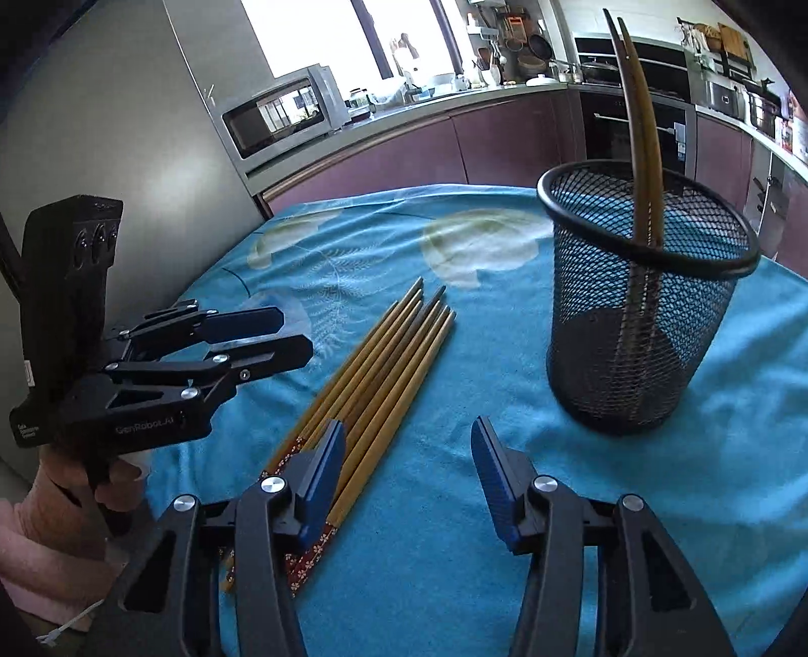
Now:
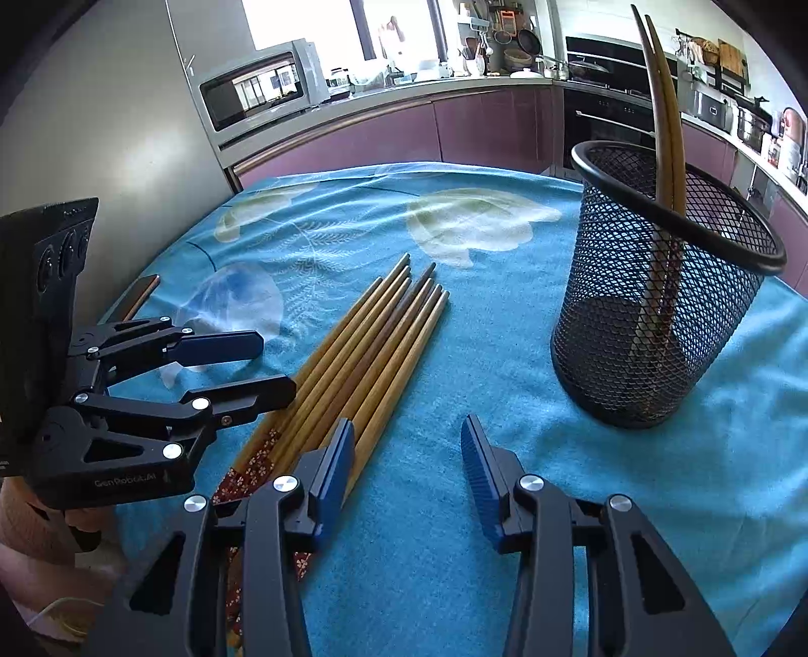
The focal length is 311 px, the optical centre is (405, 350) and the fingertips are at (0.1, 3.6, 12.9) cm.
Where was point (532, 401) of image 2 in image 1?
[525, 410]
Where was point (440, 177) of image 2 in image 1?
[453, 199]
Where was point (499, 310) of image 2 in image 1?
[501, 326]
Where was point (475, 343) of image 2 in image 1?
[477, 359]
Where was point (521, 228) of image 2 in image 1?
[528, 246]
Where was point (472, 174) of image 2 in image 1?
[483, 194]
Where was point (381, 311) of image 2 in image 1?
[395, 332]
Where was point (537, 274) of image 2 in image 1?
[539, 290]
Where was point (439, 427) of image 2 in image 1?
[441, 434]
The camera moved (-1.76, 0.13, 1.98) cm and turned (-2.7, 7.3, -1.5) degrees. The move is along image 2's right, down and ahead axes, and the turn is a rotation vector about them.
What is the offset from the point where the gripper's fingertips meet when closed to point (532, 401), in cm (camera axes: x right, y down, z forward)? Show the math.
Match in image 1: (525, 410)
Lens distortion: small
Without the rotation = (525, 410) rotated by (2.7, -7.3, 1.5) degrees = (479, 395)
Disparity in x = 479 − 532 = -53 px
Pixels from centre = 479 − 405 = 74 px
Depth = (focal length × move right − pixels from centre × move ahead) ÷ disparity = (311 × (-1.76) − 74 × 1.98) ÷ (-53) = (-547.36 − 146.52) ÷ (-53) = -693.88 ÷ (-53) = 13.1 cm
Right of the camera ≈ 5.7 cm
Down from the camera ≈ 2.3 cm
Offset = (right, down, depth) − fingertips = (5.7, 2.3, 13.1) − (0.1, 3.6, 12.9) = (5.6, -1.3, 0.2) cm
Would the fingertips close on that exact spot? no
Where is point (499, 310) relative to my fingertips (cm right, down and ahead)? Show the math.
Match in image 1: (501, 326)
Lens distortion: small
Without the rotation = (501, 326) rotated by (2.7, -7.3, 1.5) degrees = (460, 314)
Disparity in x = 460 − 499 = -39 px
Pixels from centre = 460 − 405 = 55 px
Depth = (focal length × move right − pixels from centre × move ahead) ÷ disparity = (311 × (-1.76) − 55 × 1.98) ÷ (-39) = (-547.36 − 108.9) ÷ (-39) = -656.26 ÷ (-39) = 16.8 cm
Right of the camera ≈ 5.3 cm
Down from the camera ≈ -2.3 cm
Offset = (right, down, depth) − fingertips = (5.3, -2.3, 16.8) − (0.1, 3.6, 12.9) = (5.2, -5.9, 3.9) cm
Would the fingertips close on that exact spot? no
